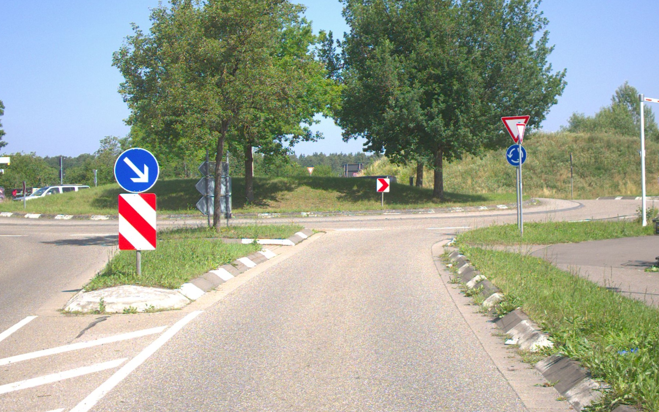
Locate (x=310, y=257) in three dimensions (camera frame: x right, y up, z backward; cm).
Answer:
(-39, -105, -2500)

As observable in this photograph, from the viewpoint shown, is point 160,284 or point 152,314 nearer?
point 152,314

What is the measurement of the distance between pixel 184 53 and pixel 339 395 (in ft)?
69.6

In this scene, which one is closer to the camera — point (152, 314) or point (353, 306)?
point (152, 314)

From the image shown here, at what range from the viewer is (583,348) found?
10.7 meters

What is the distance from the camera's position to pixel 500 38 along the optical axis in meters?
46.9

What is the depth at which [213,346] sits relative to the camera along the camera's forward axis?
11.2 m

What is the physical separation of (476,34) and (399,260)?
80.5 ft

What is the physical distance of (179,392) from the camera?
8.82 meters

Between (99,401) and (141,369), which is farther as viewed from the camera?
(141,369)

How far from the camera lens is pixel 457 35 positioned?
51.2 metres

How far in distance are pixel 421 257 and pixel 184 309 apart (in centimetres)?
1121

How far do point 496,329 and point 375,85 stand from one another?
116ft

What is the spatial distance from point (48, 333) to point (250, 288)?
521 cm

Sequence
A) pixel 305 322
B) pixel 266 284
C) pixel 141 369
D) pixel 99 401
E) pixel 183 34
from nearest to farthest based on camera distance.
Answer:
pixel 99 401 < pixel 141 369 < pixel 305 322 < pixel 266 284 < pixel 183 34

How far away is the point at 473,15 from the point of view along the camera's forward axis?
4702cm

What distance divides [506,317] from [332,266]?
897 cm

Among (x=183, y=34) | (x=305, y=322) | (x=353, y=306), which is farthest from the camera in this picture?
(x=183, y=34)

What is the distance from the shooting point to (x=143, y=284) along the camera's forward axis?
1556 cm

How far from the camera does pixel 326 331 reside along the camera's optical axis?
12.3 m

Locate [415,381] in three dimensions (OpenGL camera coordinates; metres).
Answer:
(0.66, -1.34, -9.36)

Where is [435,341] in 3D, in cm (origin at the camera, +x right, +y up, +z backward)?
(103, -130, -1173)

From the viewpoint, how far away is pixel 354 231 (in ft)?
116
